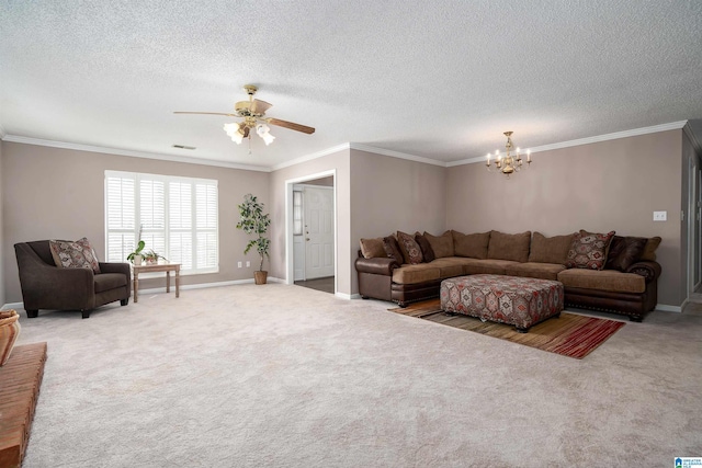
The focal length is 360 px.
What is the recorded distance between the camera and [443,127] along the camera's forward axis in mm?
4906

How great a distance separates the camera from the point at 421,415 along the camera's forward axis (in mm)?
2125

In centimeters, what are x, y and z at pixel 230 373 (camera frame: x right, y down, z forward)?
(-94, 109, 278)

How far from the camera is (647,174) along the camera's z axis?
4973mm

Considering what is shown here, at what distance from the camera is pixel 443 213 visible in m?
7.53

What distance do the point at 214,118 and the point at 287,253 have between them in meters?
3.47

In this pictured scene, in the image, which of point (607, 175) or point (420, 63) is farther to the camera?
point (607, 175)

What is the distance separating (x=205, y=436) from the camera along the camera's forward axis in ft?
6.31

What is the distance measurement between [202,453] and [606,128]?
5.99 meters

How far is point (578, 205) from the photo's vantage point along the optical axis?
5.69 metres

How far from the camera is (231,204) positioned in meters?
7.33

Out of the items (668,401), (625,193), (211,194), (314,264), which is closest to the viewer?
(668,401)

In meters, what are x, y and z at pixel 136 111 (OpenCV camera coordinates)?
(-2.47, -1.41, 4.09)

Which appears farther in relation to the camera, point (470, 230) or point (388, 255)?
point (470, 230)

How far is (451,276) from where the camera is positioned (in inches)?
232

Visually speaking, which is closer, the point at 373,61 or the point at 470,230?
the point at 373,61

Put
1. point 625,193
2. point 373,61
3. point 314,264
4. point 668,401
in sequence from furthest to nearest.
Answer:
1. point 314,264
2. point 625,193
3. point 373,61
4. point 668,401

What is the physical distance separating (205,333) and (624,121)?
19.0 ft

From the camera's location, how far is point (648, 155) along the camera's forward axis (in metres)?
4.95

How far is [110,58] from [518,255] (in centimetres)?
608

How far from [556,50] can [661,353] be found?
9.03ft

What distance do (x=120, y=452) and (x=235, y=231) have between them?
583 centimetres

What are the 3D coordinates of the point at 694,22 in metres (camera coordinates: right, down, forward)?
(2.30, -1.41, 2.37)
